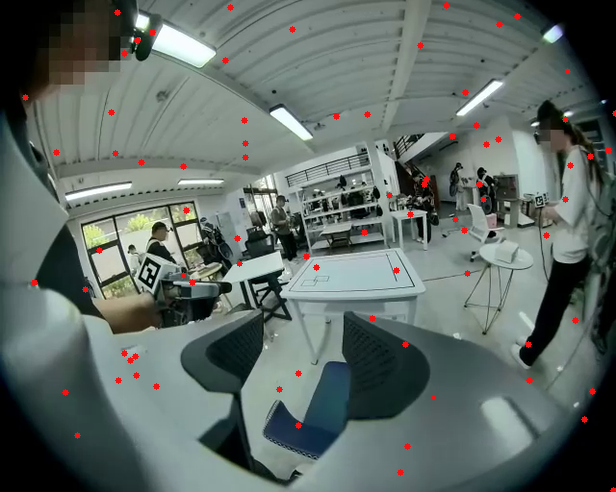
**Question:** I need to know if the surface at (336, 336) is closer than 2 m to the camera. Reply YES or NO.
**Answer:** YES

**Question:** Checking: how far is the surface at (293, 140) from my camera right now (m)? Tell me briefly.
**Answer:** It's roughly 2.95 m from the lens.

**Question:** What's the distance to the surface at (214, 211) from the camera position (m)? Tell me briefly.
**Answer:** Roughly 4.67 m from the viewpoint.

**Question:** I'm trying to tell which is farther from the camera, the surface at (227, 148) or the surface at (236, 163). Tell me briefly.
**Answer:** Farther: the surface at (236, 163)

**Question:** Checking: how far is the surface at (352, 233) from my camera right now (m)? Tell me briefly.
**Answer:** Close to 4.30 m.

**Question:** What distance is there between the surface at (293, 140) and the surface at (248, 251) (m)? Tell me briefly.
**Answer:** 2.64 m

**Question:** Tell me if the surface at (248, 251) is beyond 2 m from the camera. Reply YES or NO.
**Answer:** YES

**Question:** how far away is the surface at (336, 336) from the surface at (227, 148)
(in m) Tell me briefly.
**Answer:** Looks like 3.62 m.

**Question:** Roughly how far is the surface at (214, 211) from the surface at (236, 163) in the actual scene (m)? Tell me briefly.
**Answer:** Straight line: 2.18 m.

